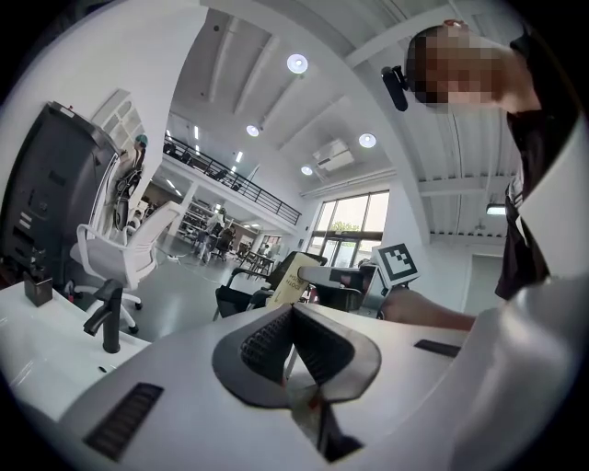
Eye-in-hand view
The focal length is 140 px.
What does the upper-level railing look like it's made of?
Dark-painted metal
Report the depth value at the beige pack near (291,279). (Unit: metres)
0.24 meters
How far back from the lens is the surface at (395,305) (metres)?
0.16 meters
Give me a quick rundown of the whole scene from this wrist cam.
It's a bright, white-walled indoor space with a high ceiling, round lights and a railed upper level. A person with a blurred face stands on the right, and dark gripper jaws are in the foreground. There's a white office chair on the left, with more furniture and people further back.
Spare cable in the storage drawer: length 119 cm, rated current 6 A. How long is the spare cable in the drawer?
119 cm
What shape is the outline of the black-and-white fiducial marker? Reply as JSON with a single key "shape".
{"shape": "square"}
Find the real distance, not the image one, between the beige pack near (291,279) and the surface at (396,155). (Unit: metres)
1.81 meters
